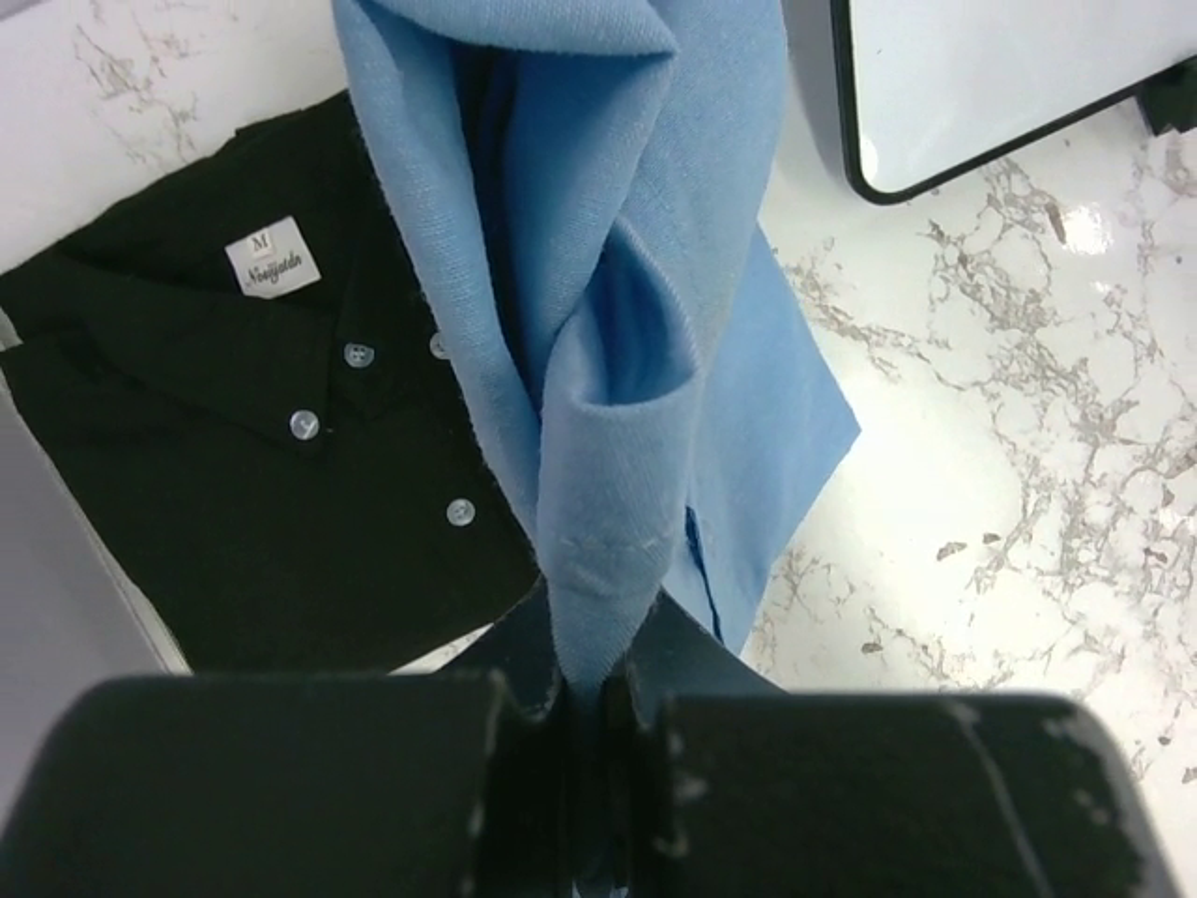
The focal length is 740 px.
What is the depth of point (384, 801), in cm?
3.0
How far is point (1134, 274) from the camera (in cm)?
34.7
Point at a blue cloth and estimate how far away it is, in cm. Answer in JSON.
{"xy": [571, 150], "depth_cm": 8.5}
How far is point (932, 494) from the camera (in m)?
0.355
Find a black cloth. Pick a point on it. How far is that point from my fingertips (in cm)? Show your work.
Where the fingertips would meet: at (600, 543), depth ≈ 14.9 cm
Black cloth: at (285, 552), depth ≈ 32.0 cm
Forward = object depth - fingertip depth = 32.0 - 14.9 = 17.1 cm
Right of the fingertips ≈ -14.0 cm
Down from the fingertips ≈ 2.6 cm
Straight-line distance = √(forward² + right² + down²) = √(17.1² + (-14.0)² + 2.6²) = 22.3 cm
